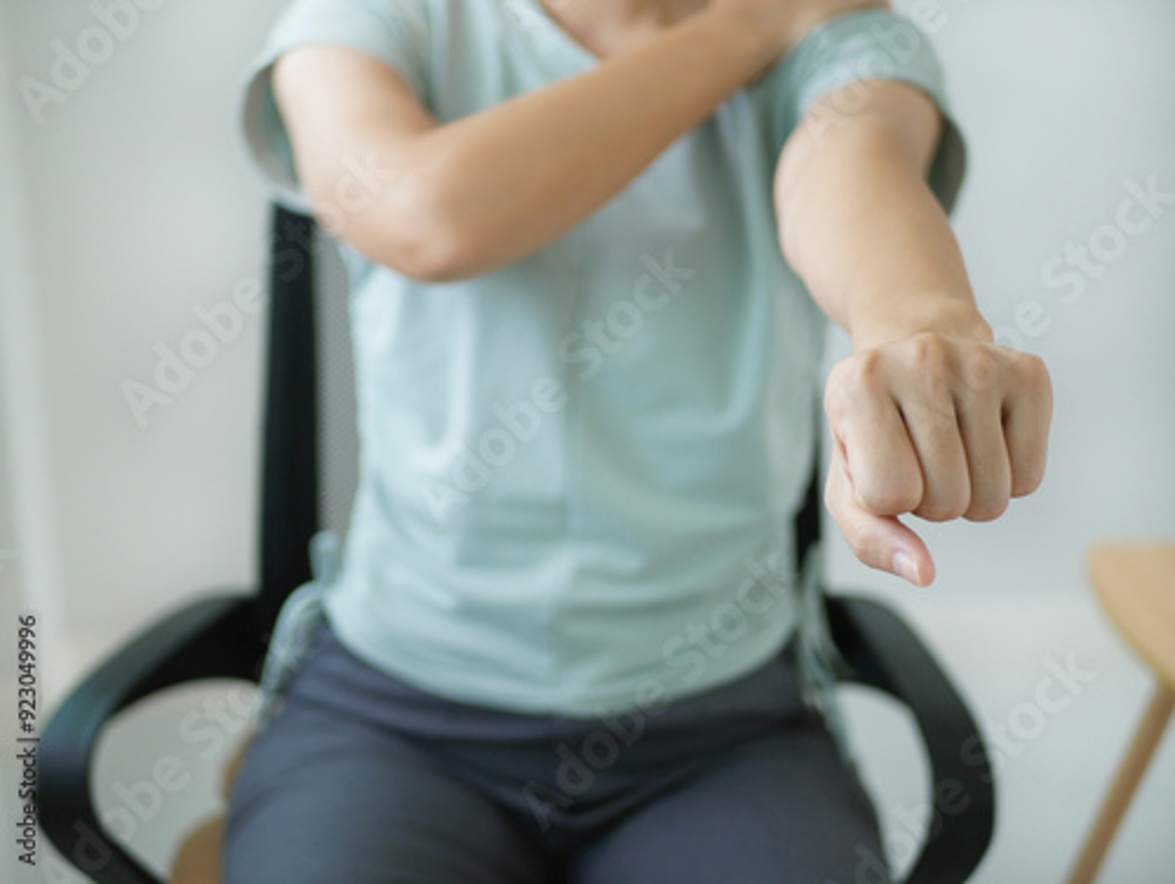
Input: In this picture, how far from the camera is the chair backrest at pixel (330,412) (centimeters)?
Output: 127
